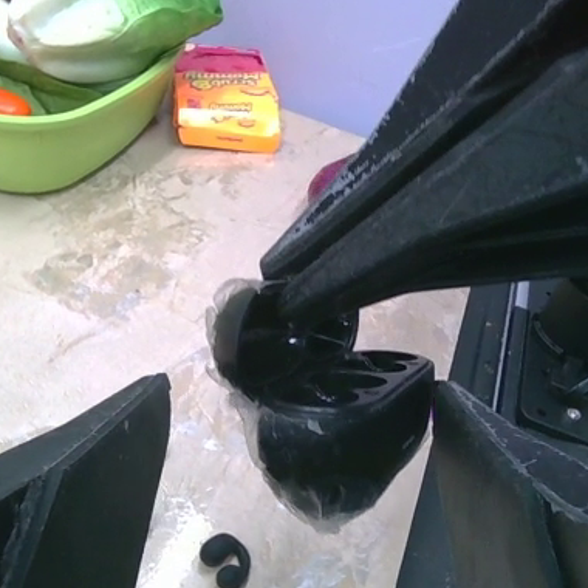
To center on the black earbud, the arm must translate left.
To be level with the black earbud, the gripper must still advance 1 inch.
